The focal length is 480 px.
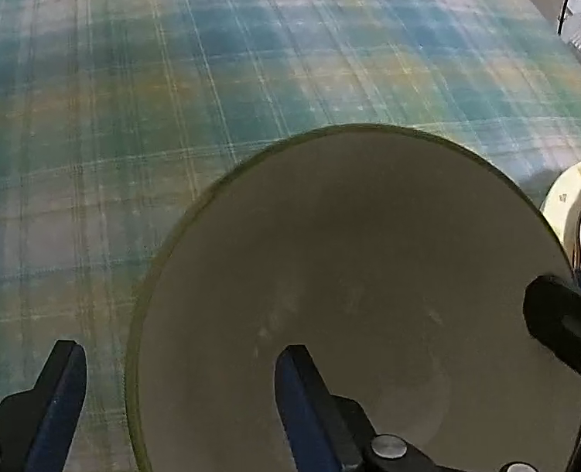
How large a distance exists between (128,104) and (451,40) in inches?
10.07

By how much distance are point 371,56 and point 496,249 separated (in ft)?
0.71

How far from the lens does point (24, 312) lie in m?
0.19

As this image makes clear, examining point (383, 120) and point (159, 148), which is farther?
point (383, 120)

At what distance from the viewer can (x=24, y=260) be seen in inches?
7.89

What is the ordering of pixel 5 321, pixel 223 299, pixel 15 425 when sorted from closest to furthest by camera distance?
pixel 15 425 < pixel 223 299 < pixel 5 321

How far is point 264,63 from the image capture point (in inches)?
11.44

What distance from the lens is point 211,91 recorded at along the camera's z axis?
27.1cm

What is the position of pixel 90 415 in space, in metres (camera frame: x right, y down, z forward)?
(-0.081, 0.077, 0.177)

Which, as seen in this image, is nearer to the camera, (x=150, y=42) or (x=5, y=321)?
(x=5, y=321)

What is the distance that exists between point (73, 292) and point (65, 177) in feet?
0.21

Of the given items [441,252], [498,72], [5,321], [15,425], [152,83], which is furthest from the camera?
[498,72]

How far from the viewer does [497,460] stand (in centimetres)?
12.6

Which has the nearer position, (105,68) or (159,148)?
(159,148)

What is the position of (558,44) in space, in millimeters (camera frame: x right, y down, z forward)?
(278, -180, 392)

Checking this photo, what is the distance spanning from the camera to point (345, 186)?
0.444 ft

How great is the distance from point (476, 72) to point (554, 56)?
0.416 feet

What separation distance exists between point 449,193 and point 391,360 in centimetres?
5.7

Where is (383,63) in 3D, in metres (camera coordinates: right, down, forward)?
(0.069, -0.117, 0.312)

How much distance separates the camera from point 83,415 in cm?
17.6

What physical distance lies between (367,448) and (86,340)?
0.503 ft

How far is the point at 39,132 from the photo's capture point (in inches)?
9.28

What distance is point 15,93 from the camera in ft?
0.81
